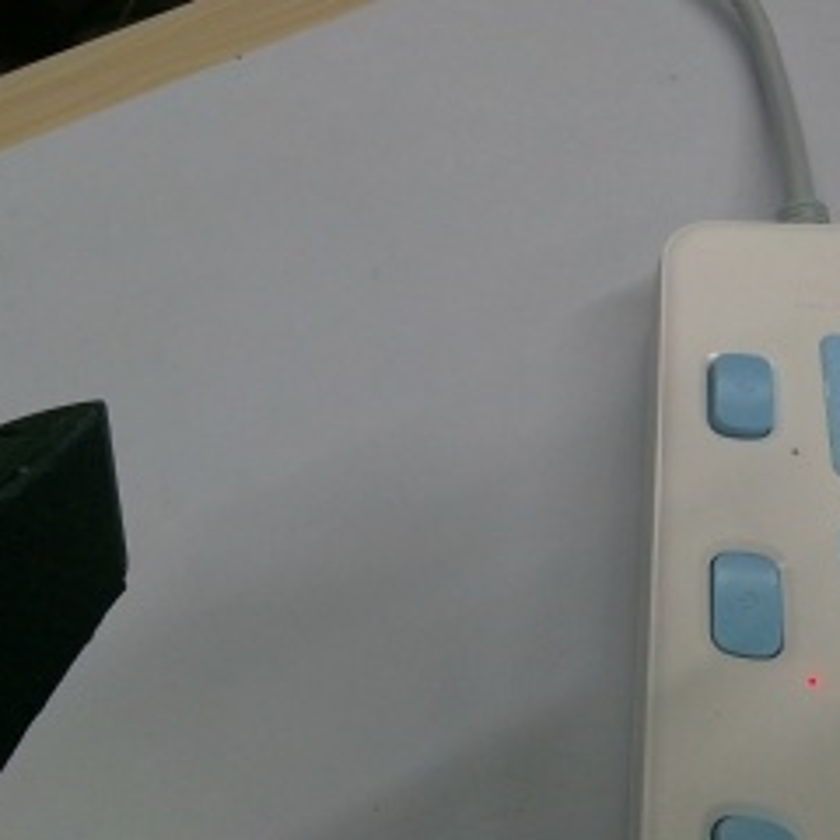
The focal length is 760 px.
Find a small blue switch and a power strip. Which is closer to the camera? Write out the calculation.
Small blue switch: at (740, 379), depth ≈ 14.8 cm
Power strip: at (820, 736), depth ≈ 11.5 cm
Depths: 11.5 < 14.8
Closer: power strip
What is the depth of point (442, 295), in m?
0.213
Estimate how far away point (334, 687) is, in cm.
15.9
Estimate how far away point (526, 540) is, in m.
0.170
